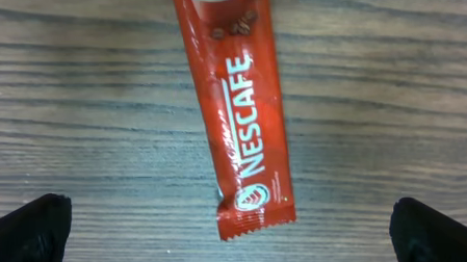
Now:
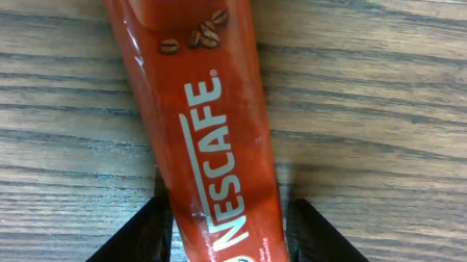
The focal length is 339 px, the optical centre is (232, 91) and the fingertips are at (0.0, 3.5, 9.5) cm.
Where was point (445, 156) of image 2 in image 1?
[423, 110]
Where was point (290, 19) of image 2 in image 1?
[307, 16]
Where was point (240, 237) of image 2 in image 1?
[259, 169]
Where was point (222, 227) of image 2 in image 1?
[246, 160]
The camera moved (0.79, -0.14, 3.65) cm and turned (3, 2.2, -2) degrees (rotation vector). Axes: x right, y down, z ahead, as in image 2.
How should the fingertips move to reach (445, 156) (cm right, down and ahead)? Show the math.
Same point in image 1: (423, 110)
Lens distortion: small
With the camera's turn undone = (423, 110) rotated by (-3, -2.2, 2) degrees = (406, 134)
Disparity in x = 406 - 445 = -39 px
Pixels from centre = 406 - 232 = 174 px
Depth = (focal length * move right - pixels from centre * move ahead) / disparity = (339 * 0.79 - 174 * 3.65) / (-39) = (267.81 - 635.1) / (-39) = -367.29 / (-39) = 9.4 cm
Right of the camera = (x - centre x) * depth / focal length = (445 - 232) * 9.4 / 339 = 5.9 cm
Down from the camera = (y - centre y) * depth / focal length = (156 - 91) * 9.4 / 339 = 1.8 cm
Offset = (right, down, depth) - fingertips = (5.9, 1.8, 9.4) - (0.0, 3.5, 9.5) = (5.9, -1.7, -0.1) cm
Between the fingers? no
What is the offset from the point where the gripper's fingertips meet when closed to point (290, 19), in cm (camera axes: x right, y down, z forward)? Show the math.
Same point in image 1: (307, 16)
Lens distortion: small, but the shift is too small to rely on once the turn is undone
Depth by eye ≈ 7.7 cm
Right of the camera = (x - centre x) * depth / focal length = (290 - 232) * 7.7 / 339 = 1.3 cm
Down from the camera = (y - centre y) * depth / focal length = (19 - 91) * 7.7 / 339 = -1.6 cm
Offset = (right, down, depth) - fingertips = (1.3, -1.6, 7.7) - (0.0, 3.5, 9.5) = (1.3, -5.1, -1.8) cm
Between the fingers? no
